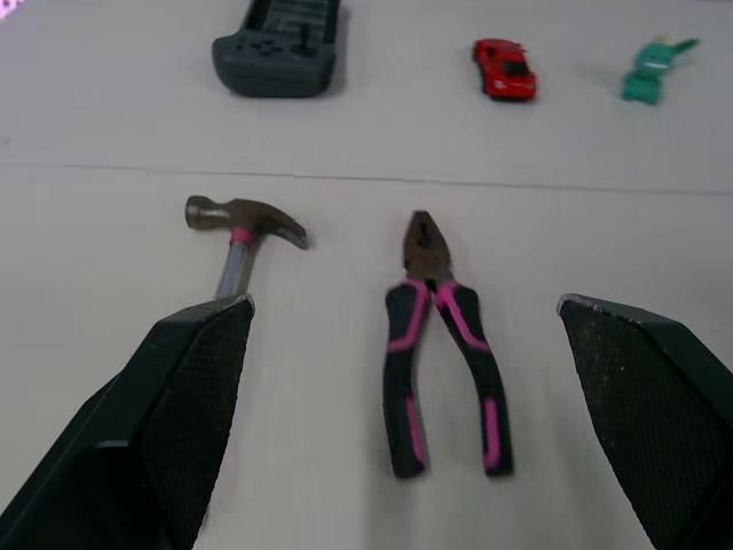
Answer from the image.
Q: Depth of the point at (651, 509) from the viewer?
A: 70 mm
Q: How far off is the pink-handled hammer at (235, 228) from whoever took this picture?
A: 267 mm
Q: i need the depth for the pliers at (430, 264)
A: 254 mm
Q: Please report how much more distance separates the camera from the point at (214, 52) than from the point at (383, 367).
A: 128 mm
